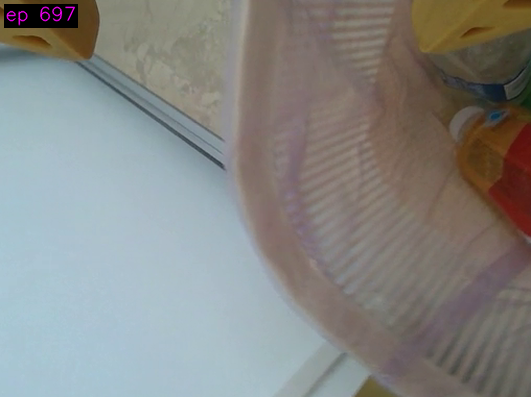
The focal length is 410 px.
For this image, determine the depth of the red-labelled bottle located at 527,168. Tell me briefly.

I'd say 21.4 centimetres.

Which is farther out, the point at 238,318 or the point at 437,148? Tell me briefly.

The point at 238,318 is farther.

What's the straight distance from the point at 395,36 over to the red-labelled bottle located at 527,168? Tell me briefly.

My estimate is 10.0 centimetres.

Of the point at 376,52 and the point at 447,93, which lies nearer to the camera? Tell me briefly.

The point at 376,52, by the look of it.

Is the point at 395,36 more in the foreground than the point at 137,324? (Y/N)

Y

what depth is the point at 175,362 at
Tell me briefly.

Maybe 45.7 centimetres.

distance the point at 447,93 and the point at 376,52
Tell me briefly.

Around 11.3 centimetres, point to point.

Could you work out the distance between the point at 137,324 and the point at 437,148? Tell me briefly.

approx 38.1 centimetres

